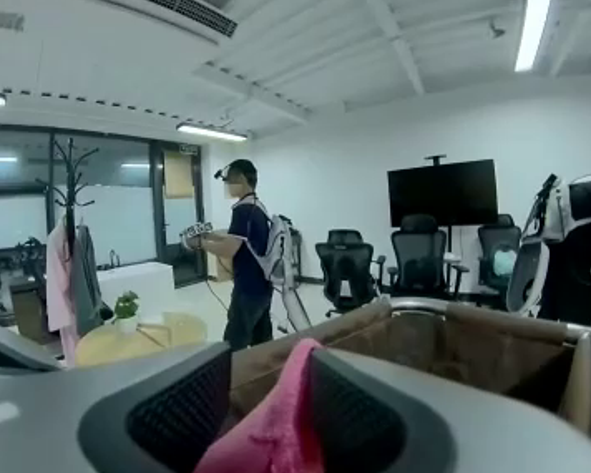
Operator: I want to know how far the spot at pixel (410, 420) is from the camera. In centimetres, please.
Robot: 5.6 cm.
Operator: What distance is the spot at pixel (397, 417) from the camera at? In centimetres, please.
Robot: That's 5.9 cm.
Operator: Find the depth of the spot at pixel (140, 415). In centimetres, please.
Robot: 5.3 cm.
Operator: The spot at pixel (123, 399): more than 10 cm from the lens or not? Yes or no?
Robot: no
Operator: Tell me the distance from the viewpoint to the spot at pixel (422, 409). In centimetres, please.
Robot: 6.0 cm from the camera.
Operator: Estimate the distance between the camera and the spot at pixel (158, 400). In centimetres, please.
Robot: It's roughly 6.1 cm from the lens.
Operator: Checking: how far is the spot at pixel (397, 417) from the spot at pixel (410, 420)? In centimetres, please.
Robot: About 0.4 cm apart.
